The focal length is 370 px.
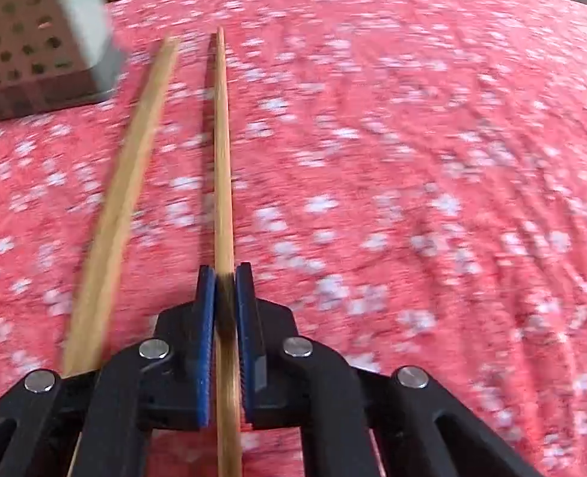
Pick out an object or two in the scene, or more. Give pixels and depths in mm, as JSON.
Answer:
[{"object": "single chopstick", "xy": [224, 153], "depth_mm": 162}, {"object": "table", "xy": [437, 183], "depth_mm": 161}]

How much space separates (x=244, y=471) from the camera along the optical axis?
103mm

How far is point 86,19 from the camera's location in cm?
15.4

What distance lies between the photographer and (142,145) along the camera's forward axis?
0.543 ft

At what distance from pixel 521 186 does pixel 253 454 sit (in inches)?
6.46

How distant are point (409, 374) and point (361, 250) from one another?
0.075 metres

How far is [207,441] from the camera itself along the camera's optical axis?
107mm

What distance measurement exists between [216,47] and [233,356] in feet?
0.622

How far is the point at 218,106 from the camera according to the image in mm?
178

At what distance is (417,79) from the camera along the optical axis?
201 mm

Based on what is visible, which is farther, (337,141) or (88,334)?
(337,141)

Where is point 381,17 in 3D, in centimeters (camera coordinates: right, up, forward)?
(7.4, 16.3, 24.1)

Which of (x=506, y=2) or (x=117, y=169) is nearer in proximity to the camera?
(x=117, y=169)

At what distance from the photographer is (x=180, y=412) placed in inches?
2.52

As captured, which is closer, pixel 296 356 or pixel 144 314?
pixel 296 356

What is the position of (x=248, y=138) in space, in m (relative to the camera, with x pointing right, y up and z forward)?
(-0.021, 0.048, 0.173)

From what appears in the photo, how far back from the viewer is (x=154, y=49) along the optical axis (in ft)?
0.712

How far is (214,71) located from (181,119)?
45mm
